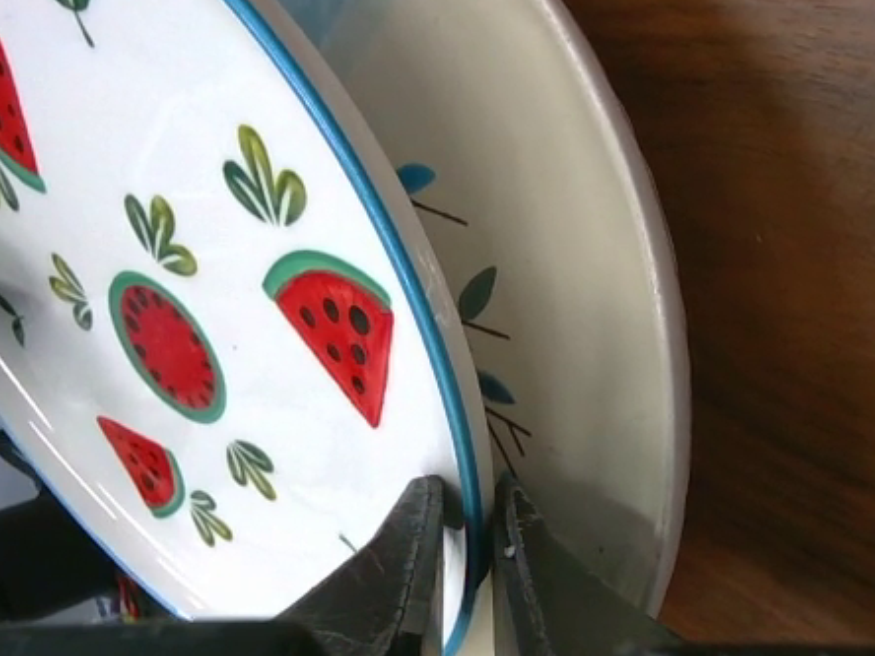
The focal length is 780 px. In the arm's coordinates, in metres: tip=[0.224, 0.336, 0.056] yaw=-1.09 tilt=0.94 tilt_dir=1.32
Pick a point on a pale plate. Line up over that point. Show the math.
Pale plate: pixel (152, 215)
Where the gripper would land: (610, 436)
Offset right in the picture ≈ -0.061 m
Offset up in the picture ≈ 0.051 m
Picture right, in the arm's axes = (cos(yaw), sin(yaw)) = (cos(-1.09), sin(-1.09)) = (0.462, -0.887)
Picture up, in the arm's axes = (-sin(yaw), cos(yaw)) = (0.887, 0.462)
Move = offset right × picture right + offset up × picture up = -0.061 × (0.462, -0.887) + 0.051 × (0.887, 0.462) = (0.017, 0.078) m
New position = tip + move = (0.224, 0.336) + (0.017, 0.078) = (0.241, 0.414) m
Length of the move = √(0.017² + 0.078²) = 0.080 m
Lined up before the move (within 0.02 m)? 0.080 ≥ 0.02, so no
